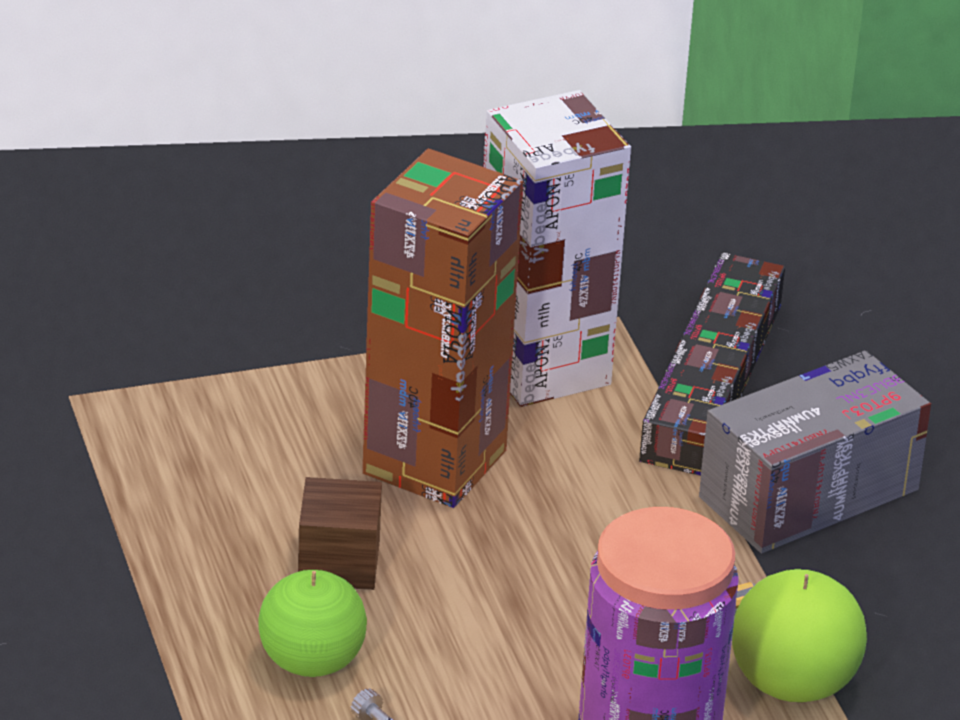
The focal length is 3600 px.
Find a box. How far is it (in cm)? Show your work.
Pixel: (563, 240)
Opposite edges: (550, 96), (584, 390)
Apparent size = sqrt((584 - 550)^2 + (390 - 96)^2) = 296 px
True size: about 20.8 cm
Distance = focal length * true size / apparent size = 3600 * 20.8 / 296 = 253.0 cm
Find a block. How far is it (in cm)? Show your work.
Pixel: (341, 529)
Opposite edges: (336, 575), (342, 479)
Apparent size = sqrt((342 - 336)^2 + (575 - 479)^2) = 96 px
True size: about 6.2 cm
Distance = focal length * true size / apparent size = 3600 * 6.2 / 96 = 232.5 cm
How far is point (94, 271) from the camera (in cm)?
254.8
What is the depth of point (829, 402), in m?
2.340
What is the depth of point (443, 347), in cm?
228.0
